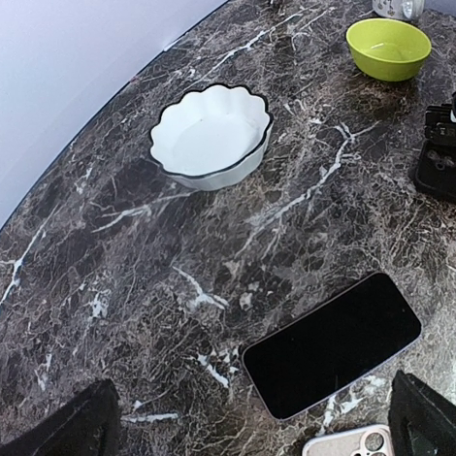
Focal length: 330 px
- what move in the camera's directions, left/right, up/down and forward/back, gets the phone at (314, 358) to where the marble at (129, 276) is?
A) left 0.178 metres, then up 0.055 metres, then forward 0.077 metres
B) right 0.178 metres, then down 0.055 metres, then forward 0.077 metres
C) right 0.178 metres, then up 0.055 metres, then forward 0.077 metres
D) left 0.178 metres, then down 0.055 metres, then forward 0.077 metres
- A
- The phone: which way does the white bowl at (211, 136) have to move to get there, right or left?
A) right
B) left
- A
- Picture the gripper moving 0.2 metres forward the way it points: would its fingertips end up past the white bowl at (211, 136)?
A) No
B) Yes
- A
- Which way, up or down in the image, would the phone have to slide to end up at the white bowl at (211, 136)?
A) up
B) down
- A
